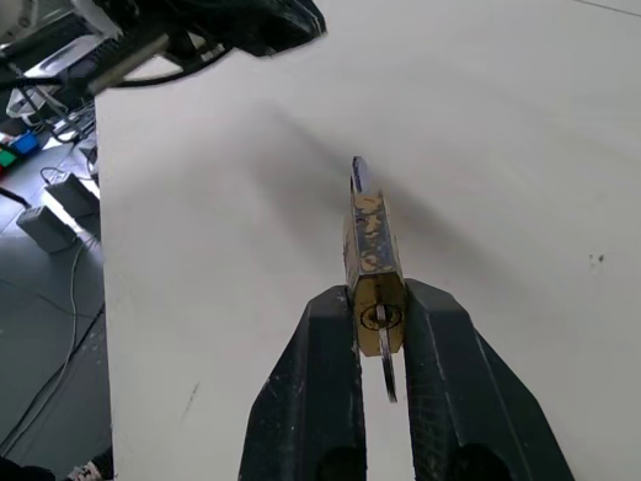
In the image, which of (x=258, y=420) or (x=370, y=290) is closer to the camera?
(x=258, y=420)

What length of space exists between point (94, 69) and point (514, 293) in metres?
0.186

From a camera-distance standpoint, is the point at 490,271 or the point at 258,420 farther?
the point at 490,271

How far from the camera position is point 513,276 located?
0.203 m

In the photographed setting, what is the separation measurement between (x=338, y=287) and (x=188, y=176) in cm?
27.7

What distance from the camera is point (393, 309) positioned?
3.57 inches

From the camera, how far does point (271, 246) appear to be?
0.267 meters

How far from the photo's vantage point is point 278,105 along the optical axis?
37.9 centimetres

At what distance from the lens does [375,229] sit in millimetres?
98

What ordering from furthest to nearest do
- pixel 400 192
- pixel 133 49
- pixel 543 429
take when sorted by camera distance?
pixel 400 192
pixel 133 49
pixel 543 429

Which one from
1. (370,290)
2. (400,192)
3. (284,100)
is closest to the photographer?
(370,290)

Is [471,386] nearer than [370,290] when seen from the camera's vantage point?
Yes

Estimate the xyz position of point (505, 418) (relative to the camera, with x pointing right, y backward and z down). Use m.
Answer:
(0.024, -0.061, 0.023)

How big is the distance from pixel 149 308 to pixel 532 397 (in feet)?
0.772

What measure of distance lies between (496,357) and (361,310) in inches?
1.11

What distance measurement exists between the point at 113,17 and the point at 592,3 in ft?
1.065

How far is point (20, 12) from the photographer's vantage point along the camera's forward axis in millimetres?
232

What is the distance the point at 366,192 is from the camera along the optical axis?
0.111 metres

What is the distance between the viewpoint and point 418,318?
0.082 metres

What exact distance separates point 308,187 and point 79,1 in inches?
5.87

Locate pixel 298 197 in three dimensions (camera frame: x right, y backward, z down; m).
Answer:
(-0.013, -0.292, -0.026)

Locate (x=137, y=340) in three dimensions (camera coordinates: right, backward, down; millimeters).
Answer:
(-95, -252, 52)

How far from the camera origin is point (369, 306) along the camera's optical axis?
0.297ft
